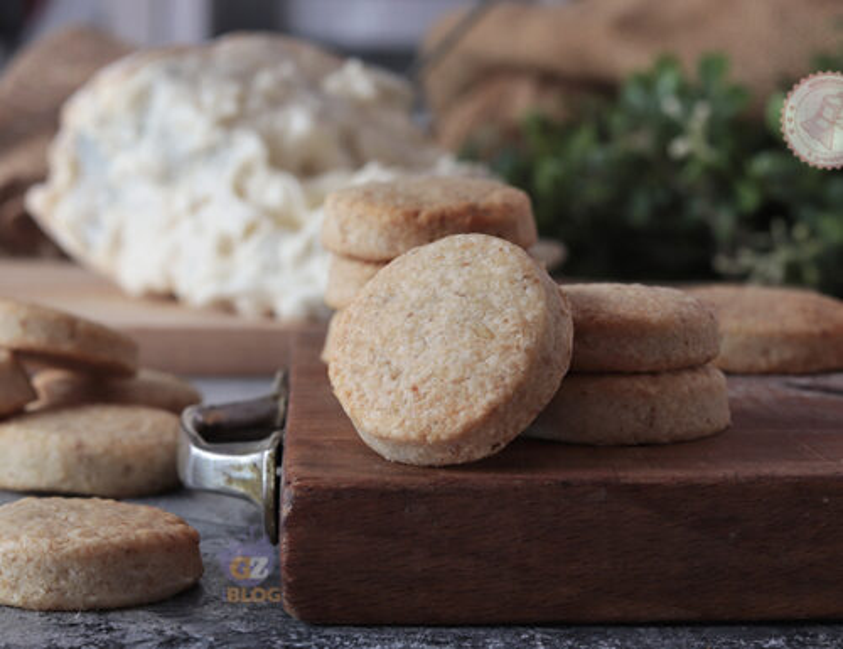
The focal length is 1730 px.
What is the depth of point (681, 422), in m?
0.39
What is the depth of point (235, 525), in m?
0.44
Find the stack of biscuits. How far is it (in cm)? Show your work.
Position in the image: (412, 225)
Opposite edges: (326, 246), (525, 194)
Size in pixels = sqrt((525 - 326)**2 + (246 - 194)**2) = 206 px
True size ~ 5.2 cm
Distance from the camera = focal length * true size / size in pixels = 1730 * 5.2 / 206 = 43.7 cm
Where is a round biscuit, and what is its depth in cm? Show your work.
Position in the image: (451, 351)
Opposite edges: (354, 425), (548, 277)
Size in pixels = sqrt((548 - 354)**2 + (425 - 277)**2) = 244 px
True size ~ 5.3 cm
Distance from the camera = focal length * true size / size in pixels = 1730 * 5.3 / 244 = 37.6 cm
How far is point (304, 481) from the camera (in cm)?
36.4
